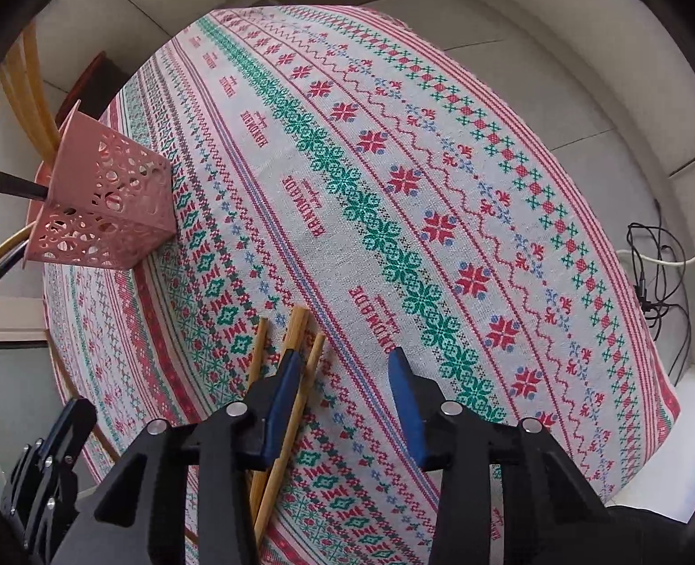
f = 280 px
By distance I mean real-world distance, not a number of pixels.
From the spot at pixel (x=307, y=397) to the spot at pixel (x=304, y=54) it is 22 centimetres.
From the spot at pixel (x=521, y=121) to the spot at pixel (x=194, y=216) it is 20 centimetres.
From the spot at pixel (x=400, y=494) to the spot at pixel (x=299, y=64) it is 27 centimetres.
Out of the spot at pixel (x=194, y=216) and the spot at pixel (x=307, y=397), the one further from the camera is the spot at pixel (x=194, y=216).
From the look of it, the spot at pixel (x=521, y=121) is 11 centimetres from the camera.
